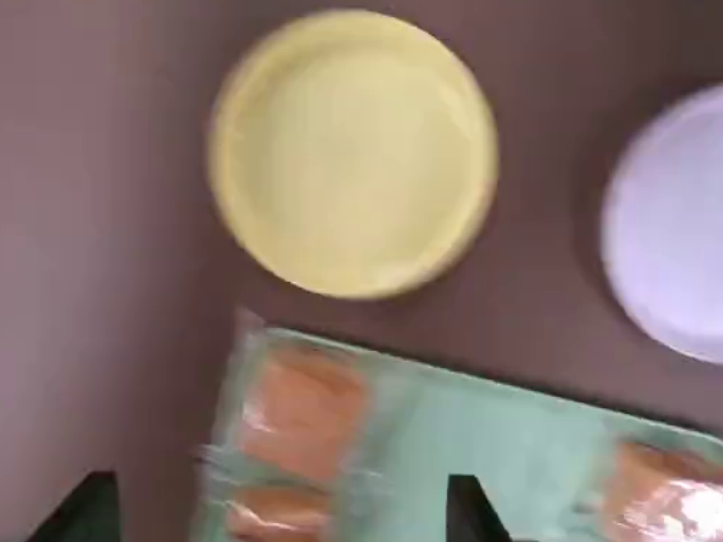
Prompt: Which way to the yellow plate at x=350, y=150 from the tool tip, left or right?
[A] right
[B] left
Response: [A] right

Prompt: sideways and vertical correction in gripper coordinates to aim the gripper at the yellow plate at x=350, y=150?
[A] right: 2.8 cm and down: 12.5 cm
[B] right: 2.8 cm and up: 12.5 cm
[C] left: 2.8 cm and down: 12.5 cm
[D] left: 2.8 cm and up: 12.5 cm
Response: [B] right: 2.8 cm and up: 12.5 cm

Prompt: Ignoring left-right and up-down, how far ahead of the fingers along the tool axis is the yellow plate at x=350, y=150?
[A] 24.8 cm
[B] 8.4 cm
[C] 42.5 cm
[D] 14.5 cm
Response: [A] 24.8 cm

